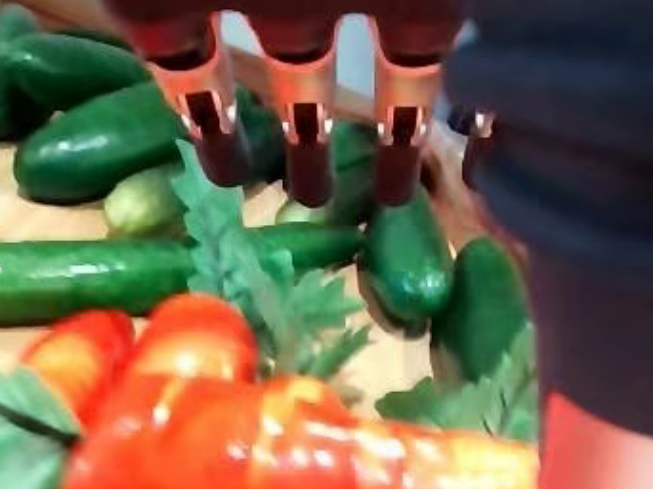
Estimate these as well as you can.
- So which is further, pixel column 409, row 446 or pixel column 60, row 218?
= pixel column 60, row 218
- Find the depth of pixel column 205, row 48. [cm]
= 14.4
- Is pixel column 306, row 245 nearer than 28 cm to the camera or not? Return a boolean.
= false
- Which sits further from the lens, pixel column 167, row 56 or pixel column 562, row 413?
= pixel column 167, row 56
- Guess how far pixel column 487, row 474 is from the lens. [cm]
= 11.1
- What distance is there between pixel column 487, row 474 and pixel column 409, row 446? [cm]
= 1.7
